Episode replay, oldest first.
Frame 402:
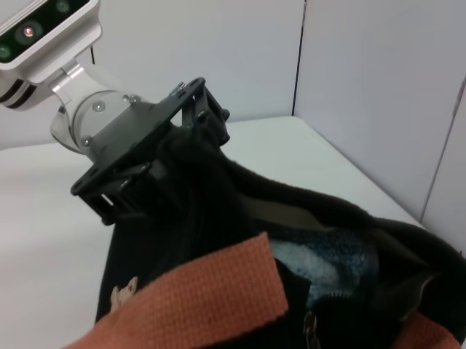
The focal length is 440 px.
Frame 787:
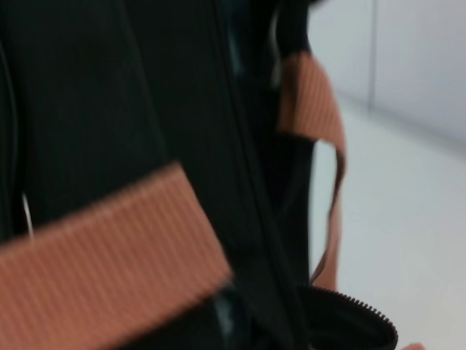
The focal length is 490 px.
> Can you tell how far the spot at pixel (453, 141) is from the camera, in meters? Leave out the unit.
0.528
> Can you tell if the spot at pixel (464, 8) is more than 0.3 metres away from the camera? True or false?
True.
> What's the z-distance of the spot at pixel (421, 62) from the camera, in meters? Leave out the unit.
0.530
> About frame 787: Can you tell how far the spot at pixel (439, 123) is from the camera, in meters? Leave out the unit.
0.536
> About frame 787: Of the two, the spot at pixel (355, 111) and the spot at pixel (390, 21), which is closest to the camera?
spot at pixel (390, 21)
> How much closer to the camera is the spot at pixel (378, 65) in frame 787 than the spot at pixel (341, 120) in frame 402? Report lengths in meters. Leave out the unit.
0.201
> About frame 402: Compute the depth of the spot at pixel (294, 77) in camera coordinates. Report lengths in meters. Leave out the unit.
0.916
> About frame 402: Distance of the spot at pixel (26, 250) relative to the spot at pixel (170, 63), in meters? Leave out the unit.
0.414
